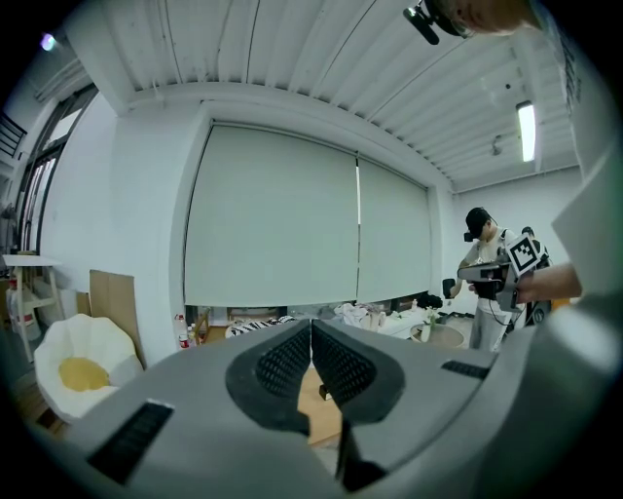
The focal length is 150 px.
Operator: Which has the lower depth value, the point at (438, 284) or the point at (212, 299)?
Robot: the point at (212, 299)
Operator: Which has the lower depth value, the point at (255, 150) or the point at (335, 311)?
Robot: the point at (255, 150)
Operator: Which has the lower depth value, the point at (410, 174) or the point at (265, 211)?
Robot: the point at (265, 211)
